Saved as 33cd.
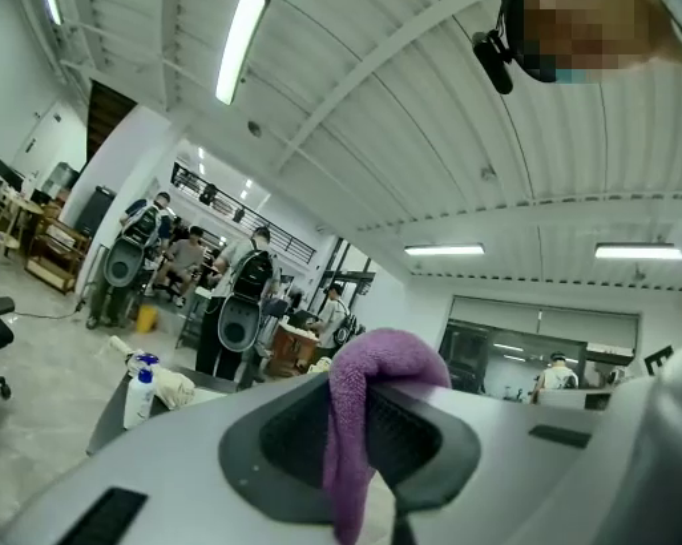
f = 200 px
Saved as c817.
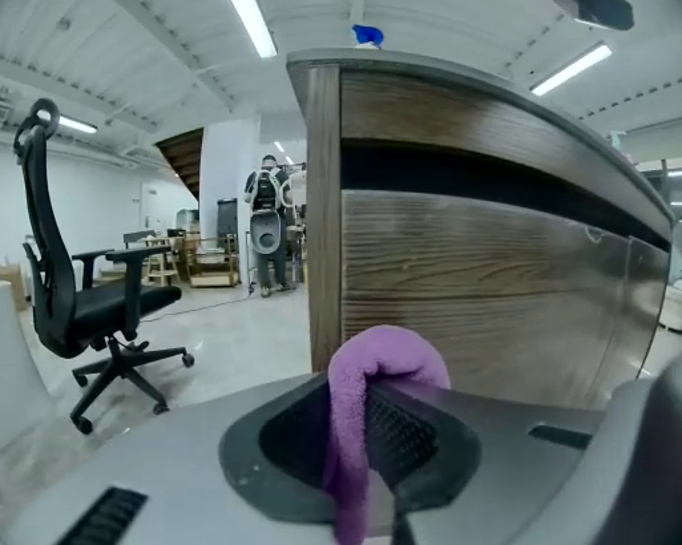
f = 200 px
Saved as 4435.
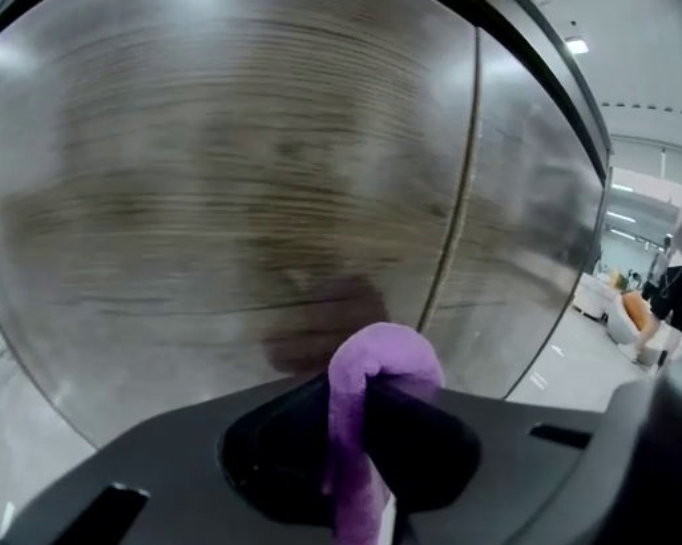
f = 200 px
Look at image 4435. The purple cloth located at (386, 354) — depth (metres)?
0.1 m
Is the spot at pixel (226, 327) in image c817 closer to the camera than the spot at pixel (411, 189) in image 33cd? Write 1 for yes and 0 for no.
1
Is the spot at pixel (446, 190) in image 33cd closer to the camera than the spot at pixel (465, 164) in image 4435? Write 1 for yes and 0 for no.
0
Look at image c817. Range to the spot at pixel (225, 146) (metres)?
2.6 m
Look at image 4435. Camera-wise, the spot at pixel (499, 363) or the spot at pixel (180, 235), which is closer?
the spot at pixel (180, 235)
